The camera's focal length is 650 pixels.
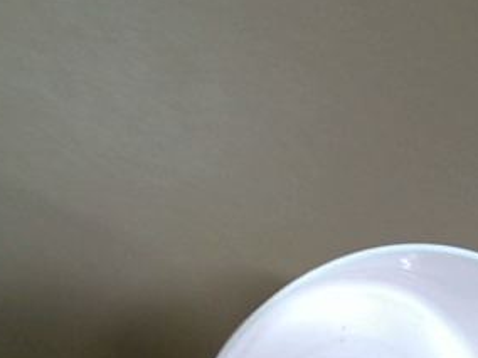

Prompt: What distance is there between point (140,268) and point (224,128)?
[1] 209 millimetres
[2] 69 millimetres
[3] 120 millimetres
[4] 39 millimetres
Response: 2

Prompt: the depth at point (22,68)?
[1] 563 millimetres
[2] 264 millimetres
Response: 2

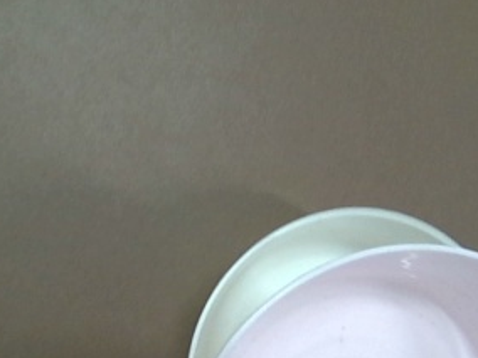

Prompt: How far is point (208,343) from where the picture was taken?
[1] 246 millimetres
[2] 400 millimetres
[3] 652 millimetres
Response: 1

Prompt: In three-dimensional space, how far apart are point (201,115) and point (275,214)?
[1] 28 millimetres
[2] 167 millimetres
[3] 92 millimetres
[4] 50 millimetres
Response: 4

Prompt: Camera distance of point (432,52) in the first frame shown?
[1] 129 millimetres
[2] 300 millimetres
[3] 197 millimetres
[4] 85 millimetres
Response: 2

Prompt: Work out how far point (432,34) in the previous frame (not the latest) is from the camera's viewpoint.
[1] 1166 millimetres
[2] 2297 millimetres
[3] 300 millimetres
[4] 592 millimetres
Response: 3

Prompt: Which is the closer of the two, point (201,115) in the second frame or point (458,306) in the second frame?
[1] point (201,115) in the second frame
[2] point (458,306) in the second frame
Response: 2

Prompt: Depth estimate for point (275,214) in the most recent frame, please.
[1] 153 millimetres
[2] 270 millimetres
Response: 2

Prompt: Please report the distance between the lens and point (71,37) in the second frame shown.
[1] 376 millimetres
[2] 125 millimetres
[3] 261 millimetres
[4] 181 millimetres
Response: 3

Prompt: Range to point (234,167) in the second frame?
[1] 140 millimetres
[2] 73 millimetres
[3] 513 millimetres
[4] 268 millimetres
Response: 4

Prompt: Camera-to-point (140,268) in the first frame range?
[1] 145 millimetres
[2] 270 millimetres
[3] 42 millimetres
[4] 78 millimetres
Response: 2

